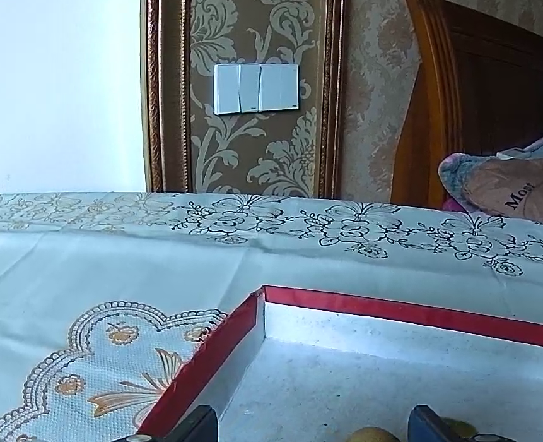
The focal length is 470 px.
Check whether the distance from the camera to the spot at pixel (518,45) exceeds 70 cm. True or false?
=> true
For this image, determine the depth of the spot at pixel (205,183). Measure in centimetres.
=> 84.0 cm
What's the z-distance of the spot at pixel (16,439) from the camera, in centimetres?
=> 19.0 cm
